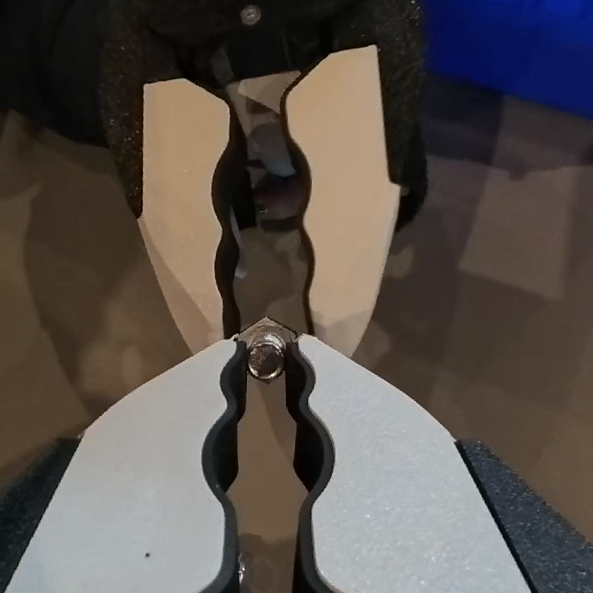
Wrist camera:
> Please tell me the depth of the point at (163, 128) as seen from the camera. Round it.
17 centimeters
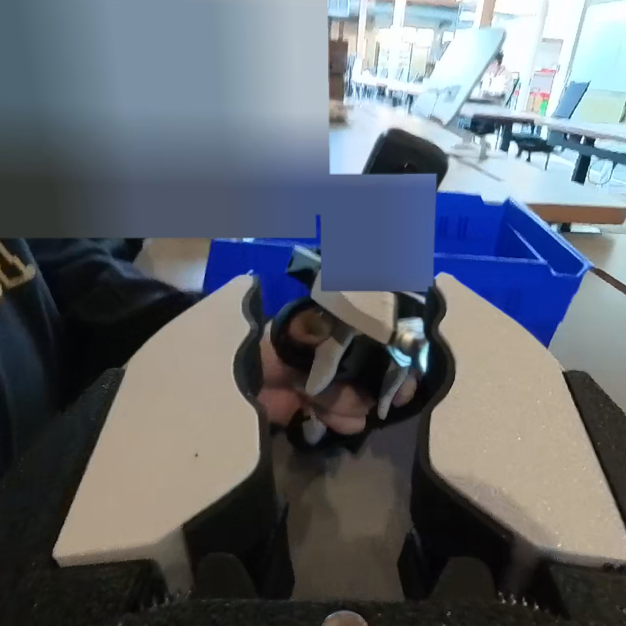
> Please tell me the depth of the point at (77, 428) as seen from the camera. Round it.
8 centimeters
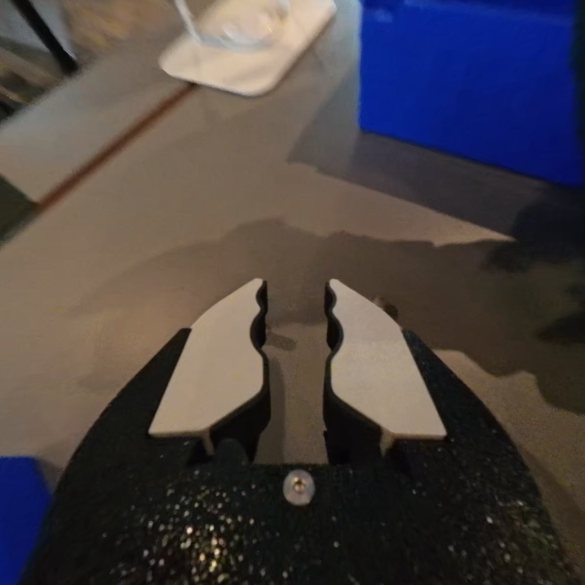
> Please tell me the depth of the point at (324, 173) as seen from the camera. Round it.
27 centimeters
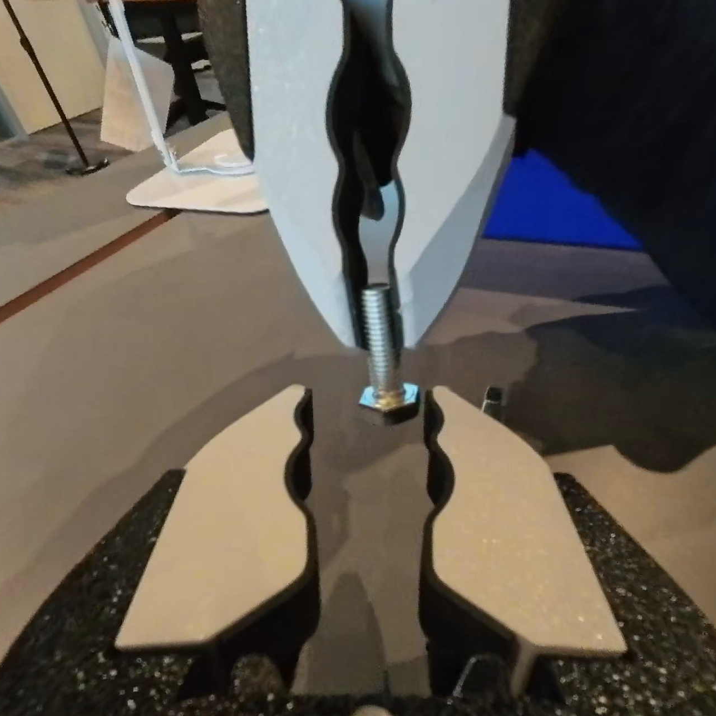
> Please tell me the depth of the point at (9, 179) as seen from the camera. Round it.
292 centimeters
